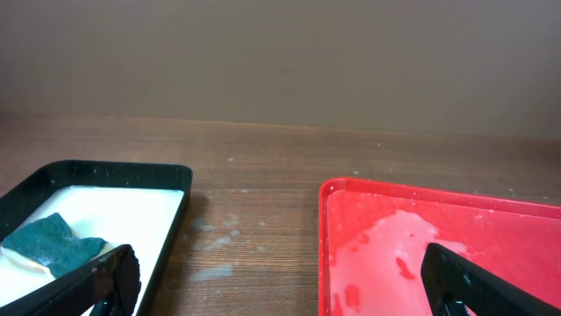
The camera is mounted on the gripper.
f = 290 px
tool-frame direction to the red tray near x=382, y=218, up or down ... down
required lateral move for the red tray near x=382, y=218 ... right
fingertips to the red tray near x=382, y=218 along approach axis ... 23 cm
